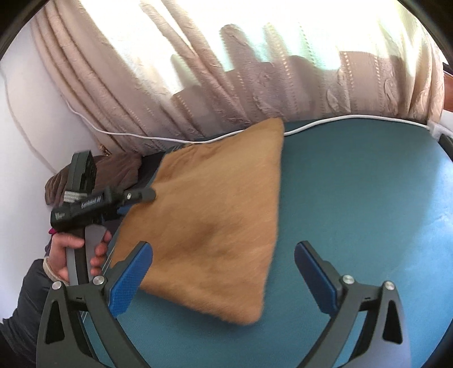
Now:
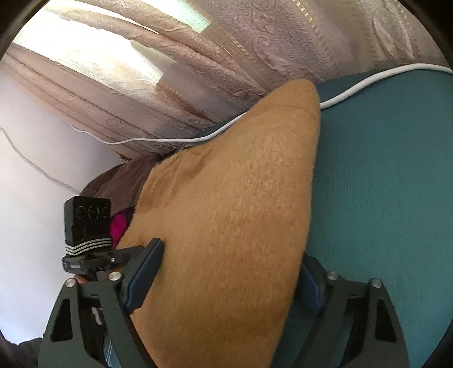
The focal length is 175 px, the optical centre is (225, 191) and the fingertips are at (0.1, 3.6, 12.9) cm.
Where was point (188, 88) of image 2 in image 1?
[196, 105]
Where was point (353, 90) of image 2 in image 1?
[306, 126]
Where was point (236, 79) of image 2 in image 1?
[235, 109]
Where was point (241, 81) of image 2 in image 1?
[237, 111]
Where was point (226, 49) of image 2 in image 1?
[237, 88]
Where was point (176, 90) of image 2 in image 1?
[186, 104]
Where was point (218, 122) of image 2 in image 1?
[207, 136]
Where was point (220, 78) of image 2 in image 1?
[226, 106]
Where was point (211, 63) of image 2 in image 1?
[225, 95]
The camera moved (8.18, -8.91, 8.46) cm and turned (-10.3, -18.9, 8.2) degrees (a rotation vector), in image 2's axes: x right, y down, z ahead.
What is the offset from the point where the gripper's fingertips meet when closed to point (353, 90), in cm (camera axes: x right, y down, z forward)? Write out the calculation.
In image 1: (306, 126)
Lens distortion: too large to triangulate
Estimated depth ≈ 13.8 cm
Right of the camera ≈ 15.1 cm
Down from the camera ≈ -12.0 cm
From the fingertips = (right, down, depth) − fingertips = (15.1, -12.0, 13.8) − (0.1, 3.6, 12.9) = (15.0, -15.6, 0.9) cm
Would closing now pinch that exact spot? no
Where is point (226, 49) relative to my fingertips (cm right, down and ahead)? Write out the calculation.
In image 1: (237, 88)
Lens distortion: noticeable, but triangulation still works here
Without the rotation = (237, 88) rotated by (10.3, 18.9, -8.2) degrees = (283, 24)
Shift in x = 283 − 226 = 57 px
Pixels from centre = 283 − 225 = 58 px
Depth = (focal length × move right − pixels from centre × move ahead) / shift = (175 × 8.18 − 58 × 8.46) / 57 = (1431.5 − 490.68) / 57 = 940.82 / 57 = 16.5 cm
Right of the camera ≈ 0.1 cm
Down from the camera ≈ -17.9 cm
From the fingertips = (right, down, depth) − fingertips = (0.1, -17.9, 16.5) − (0.1, 3.6, 12.9) = (0.0, -21.5, 3.6) cm
Would closing now pinch that exact spot? no
